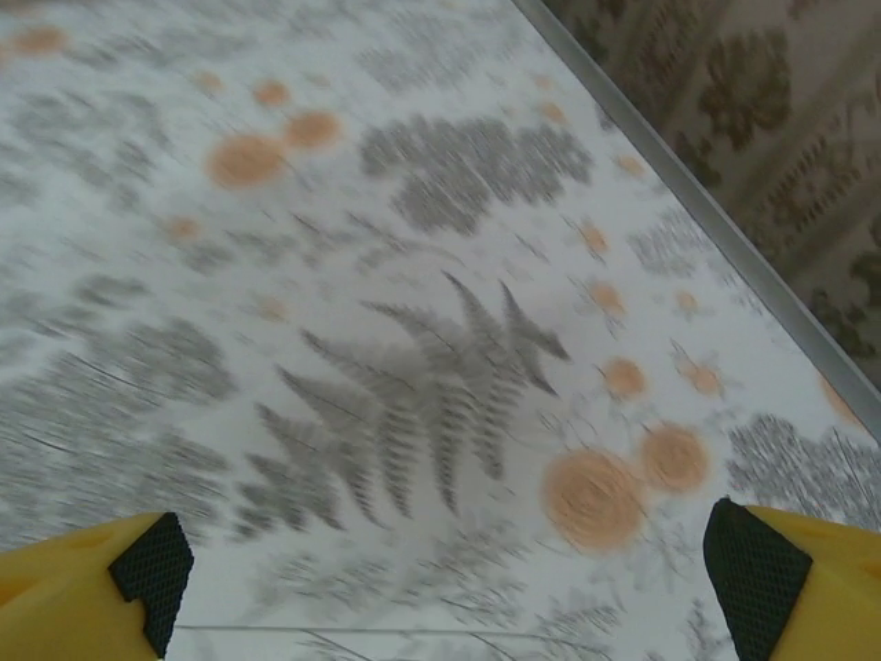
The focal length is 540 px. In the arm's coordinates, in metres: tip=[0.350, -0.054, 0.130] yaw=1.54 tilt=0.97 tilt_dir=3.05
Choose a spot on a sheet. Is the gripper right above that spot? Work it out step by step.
Sheet: pixel (359, 302)
Where the gripper would land: (425, 593)
Error right in the image ≈ -0.031 m
Error up in the image ≈ 0.122 m
Image right, in the arm's axes = (cos(yaw), sin(yaw)) = (cos(1.54), sin(1.54)) = (0.031, 1.000)
Image up, in the arm's axes = (-sin(yaw), cos(yaw)) = (-1.000, 0.031)
Move = error right × image right + error up × image up = -0.031 × (0.031, 1.000) + 0.122 × (-1.000, 0.031) = (-0.123, -0.027) m
New position = tip + move = (0.350, -0.054) + (-0.123, -0.027) = (0.227, -0.081) m
Length of the move = √((-0.123)² + (-0.027)²) = 0.126 m
Lined up (within 0.02 m)? 0.126 ≥ 0.02, so no
